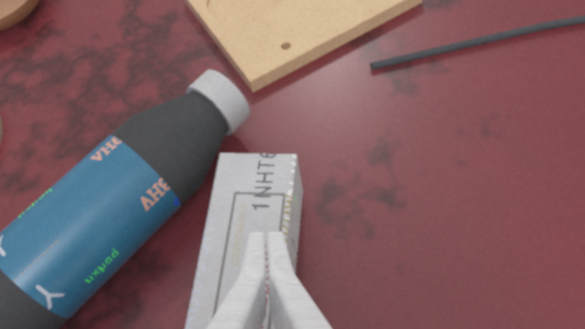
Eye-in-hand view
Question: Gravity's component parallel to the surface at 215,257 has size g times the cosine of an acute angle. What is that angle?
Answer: 90°

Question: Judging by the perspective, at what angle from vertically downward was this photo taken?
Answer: 33°

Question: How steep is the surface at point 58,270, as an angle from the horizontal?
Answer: 50°

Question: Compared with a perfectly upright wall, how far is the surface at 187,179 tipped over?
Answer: 9°

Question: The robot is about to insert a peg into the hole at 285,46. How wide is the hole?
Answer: 0.6 cm

